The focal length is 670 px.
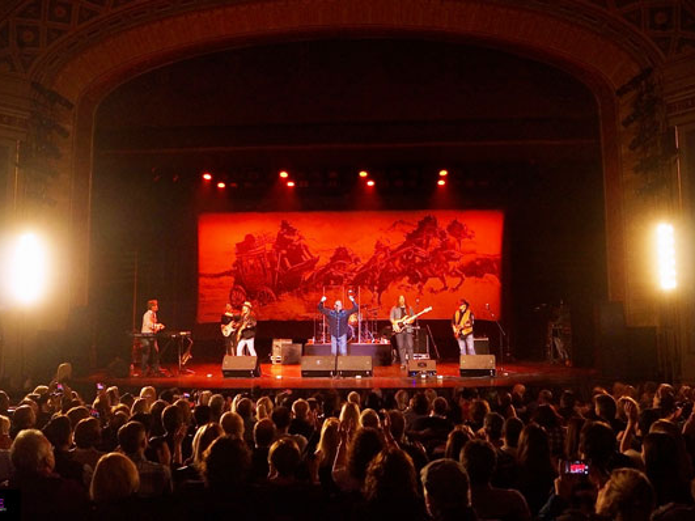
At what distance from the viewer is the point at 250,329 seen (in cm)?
1538

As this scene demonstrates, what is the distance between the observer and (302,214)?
62.0 feet

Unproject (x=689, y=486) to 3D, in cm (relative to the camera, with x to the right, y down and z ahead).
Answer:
(174, 115, 342)

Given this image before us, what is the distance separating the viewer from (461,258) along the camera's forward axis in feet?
60.9

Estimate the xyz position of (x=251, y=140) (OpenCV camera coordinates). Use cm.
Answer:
(-230, -288, 1599)

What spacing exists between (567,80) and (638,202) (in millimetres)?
3505

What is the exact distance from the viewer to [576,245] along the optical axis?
58.8 feet

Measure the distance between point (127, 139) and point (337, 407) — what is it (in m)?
11.7

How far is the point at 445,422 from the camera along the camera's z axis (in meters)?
5.79

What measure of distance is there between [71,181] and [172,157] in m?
2.83

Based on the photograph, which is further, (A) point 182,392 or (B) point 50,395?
(A) point 182,392

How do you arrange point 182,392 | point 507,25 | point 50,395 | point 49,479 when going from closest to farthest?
point 49,479 → point 50,395 → point 182,392 → point 507,25

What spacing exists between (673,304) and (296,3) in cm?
974

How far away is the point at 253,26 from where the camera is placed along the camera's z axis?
1466cm

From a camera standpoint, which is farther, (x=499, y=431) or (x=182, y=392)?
(x=182, y=392)

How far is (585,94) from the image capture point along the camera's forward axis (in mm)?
15394

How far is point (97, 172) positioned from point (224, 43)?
426 cm

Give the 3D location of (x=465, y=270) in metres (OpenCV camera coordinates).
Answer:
(3.26, 0.27, 18.55)

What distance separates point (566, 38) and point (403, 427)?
38.3 ft

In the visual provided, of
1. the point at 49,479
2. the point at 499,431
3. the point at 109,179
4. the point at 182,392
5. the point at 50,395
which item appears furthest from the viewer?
the point at 109,179

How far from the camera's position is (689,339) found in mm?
12457

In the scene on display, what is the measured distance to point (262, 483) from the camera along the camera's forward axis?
3.45m

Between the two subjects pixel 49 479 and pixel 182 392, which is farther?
pixel 182 392
